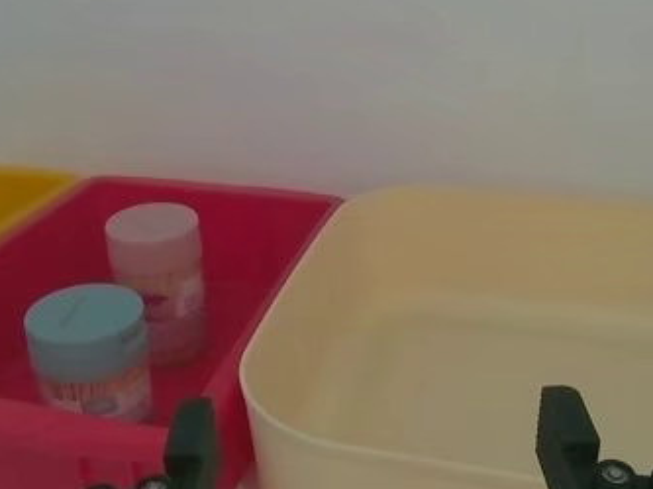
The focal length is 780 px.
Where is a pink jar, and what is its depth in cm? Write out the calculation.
Pixel: (155, 236)
Edges: (150, 205), (167, 361)
Size in the image = sqrt((167 - 150)^2 + (361 - 205)^2) = 157 px
Real size: about 8.7 cm
Depth = focal length * real size / size in the image = 780 * 8.7 / 157 = 43.2 cm
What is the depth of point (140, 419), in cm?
33.8
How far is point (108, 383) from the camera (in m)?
0.322
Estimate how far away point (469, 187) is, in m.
0.524
